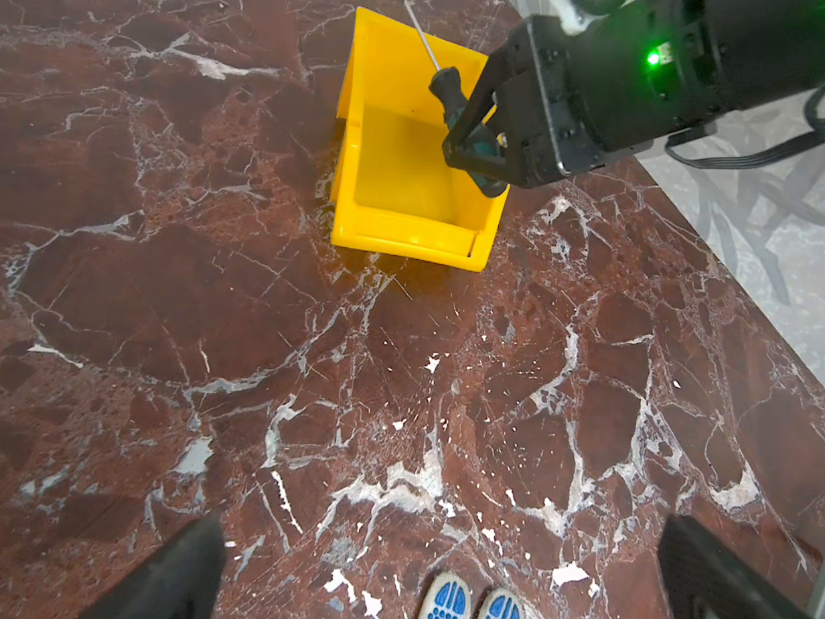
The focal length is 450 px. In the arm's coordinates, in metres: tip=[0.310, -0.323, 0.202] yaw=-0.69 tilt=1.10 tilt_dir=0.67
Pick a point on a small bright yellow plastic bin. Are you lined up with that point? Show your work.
Small bright yellow plastic bin: pixel (432, 228)
Where the gripper would land if lowered vertically: (309, 581)
Offset right in the picture ≈ 0.047 m
Offset up in the picture ≈ 0.204 m
Picture right, in the arm's axes = (cos(yaw), sin(yaw)) = (cos(-0.69), sin(-0.69)) = (0.771, -0.637)
Picture up, in the arm's axes = (-sin(yaw), cos(yaw)) = (0.637, 0.771)
Move = offset right · picture right + offset up · picture up = 0.047 · (0.771, -0.637) + 0.204 · (0.637, 0.771) = (0.166, 0.127) m
Goal = tip + move = (0.310, -0.323) + (0.166, 0.127) = (0.476, -0.196) m
Length of the move = √(0.166² + 0.127²) = 0.209 m
Lined up (within 0.02 m)? 0.209 ≥ 0.02, so no
